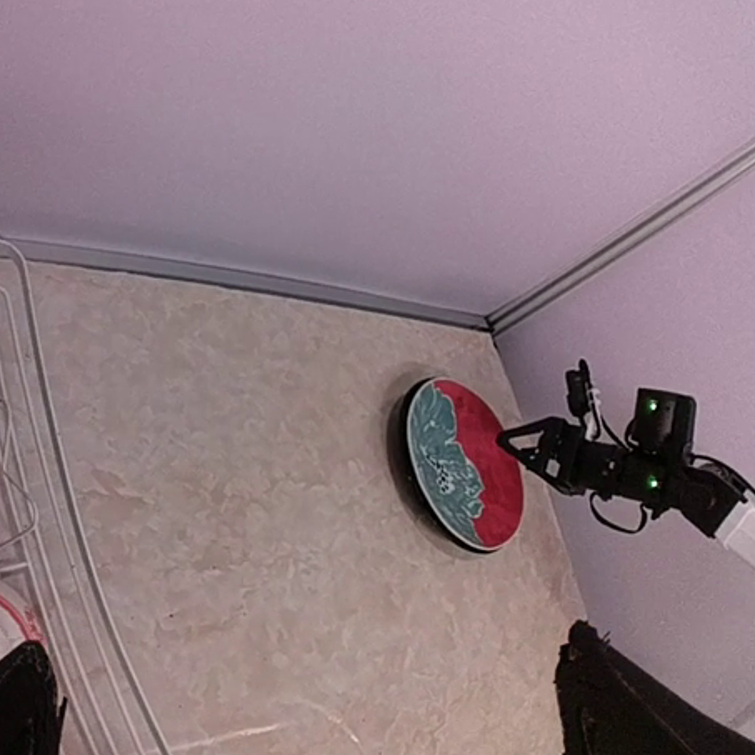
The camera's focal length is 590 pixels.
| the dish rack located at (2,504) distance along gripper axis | 24 cm |
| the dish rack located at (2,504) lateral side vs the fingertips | Left |
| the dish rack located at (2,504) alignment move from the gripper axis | 21 cm left, then 15 cm down |
